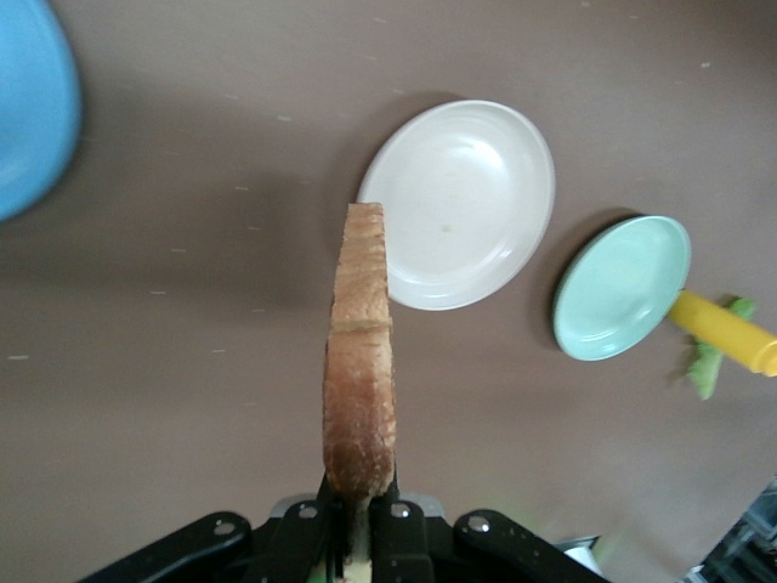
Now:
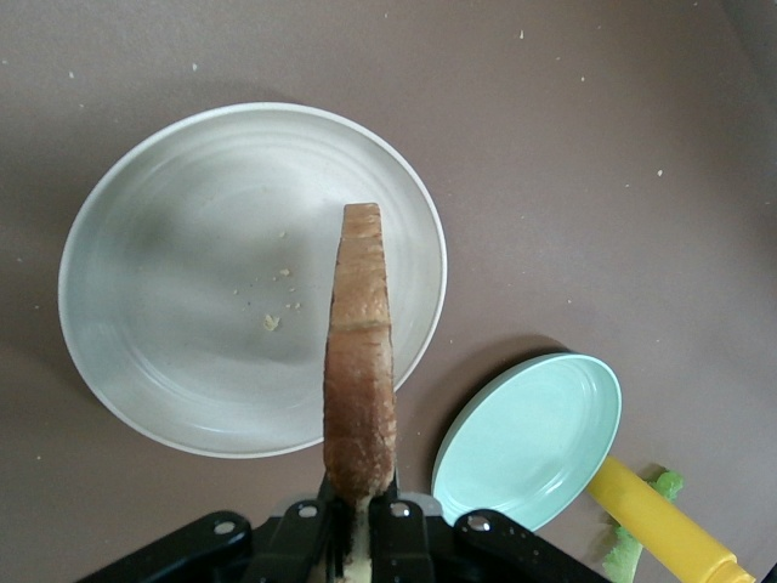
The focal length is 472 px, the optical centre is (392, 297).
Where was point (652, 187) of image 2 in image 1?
[700, 79]
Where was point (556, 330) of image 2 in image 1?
[632, 201]
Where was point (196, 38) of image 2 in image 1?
[400, 74]
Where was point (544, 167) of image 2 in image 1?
[612, 88]
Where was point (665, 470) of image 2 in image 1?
[738, 298]
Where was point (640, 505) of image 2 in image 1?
[710, 320]
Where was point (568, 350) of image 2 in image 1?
[642, 214]
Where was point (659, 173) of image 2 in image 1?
[705, 66]
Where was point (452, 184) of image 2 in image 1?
[549, 117]
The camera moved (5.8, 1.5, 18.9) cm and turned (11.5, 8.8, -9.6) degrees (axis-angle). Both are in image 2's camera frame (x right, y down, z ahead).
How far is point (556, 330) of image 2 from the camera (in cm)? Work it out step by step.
Match in image 1: (632, 201)
Lens distortion: small
Without the rotation = (632, 201) rotated by (-11.5, -8.8, 9.6) degrees = (549, 332)
Parallax in x = 549 - 556 = -7 px, too small to triangulate
Depth by eye: about 39.1 cm
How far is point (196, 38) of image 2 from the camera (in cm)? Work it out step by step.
Match in image 1: (400, 74)
Lens distortion: small
Without the rotation = (400, 74) rotated by (-11.5, -8.8, 9.6) degrees = (356, 179)
Parallax in x = 356 - 196 = 160 px
Pixels from centre = 356 - 392 = -36 px
Depth = (focal length * move right - pixels from centre * move ahead) / parallax = (472 * 5.8 - (-36) * 18.9) / 160 = (2737.6 - (-680.4)) / 160 = 3418 / 160 = 21.4 cm
